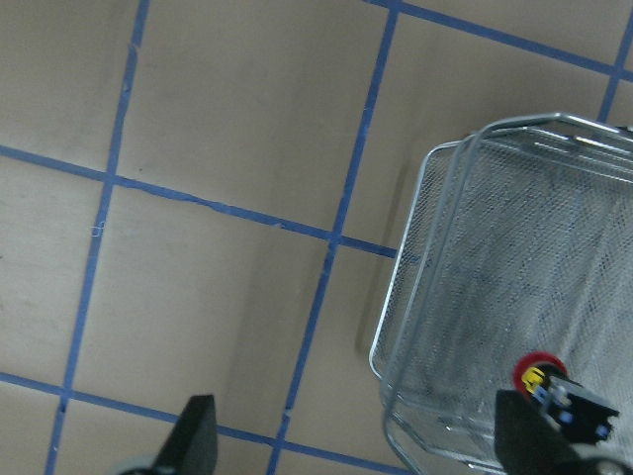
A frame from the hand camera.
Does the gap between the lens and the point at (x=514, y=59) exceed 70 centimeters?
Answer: No.
